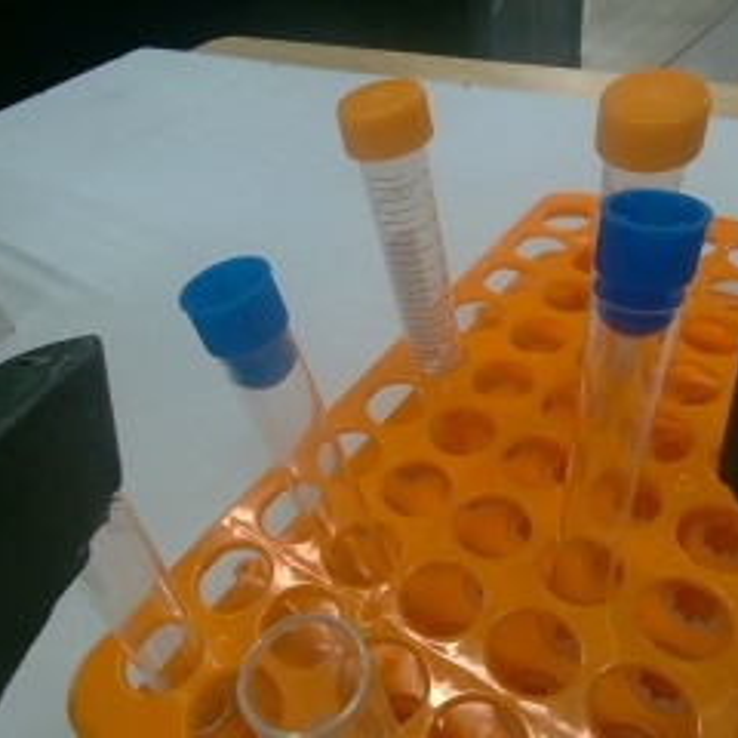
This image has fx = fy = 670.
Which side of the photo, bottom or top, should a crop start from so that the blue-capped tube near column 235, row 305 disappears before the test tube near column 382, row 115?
bottom
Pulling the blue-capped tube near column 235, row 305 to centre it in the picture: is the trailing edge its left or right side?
left
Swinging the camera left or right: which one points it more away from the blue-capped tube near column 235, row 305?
right
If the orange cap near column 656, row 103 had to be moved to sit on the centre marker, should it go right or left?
left
